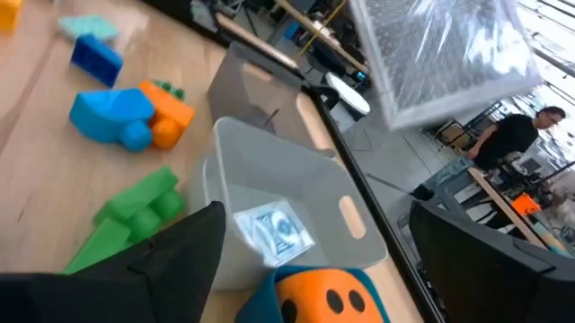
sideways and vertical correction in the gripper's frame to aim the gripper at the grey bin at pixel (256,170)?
49 mm to the left; 71 mm down
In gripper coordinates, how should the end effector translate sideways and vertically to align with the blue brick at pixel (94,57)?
214 mm to the left; 54 mm up
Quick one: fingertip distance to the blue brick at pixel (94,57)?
314 mm
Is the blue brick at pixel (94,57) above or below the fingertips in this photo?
above
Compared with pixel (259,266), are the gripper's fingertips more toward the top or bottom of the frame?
top
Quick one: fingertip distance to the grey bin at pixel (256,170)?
235 mm
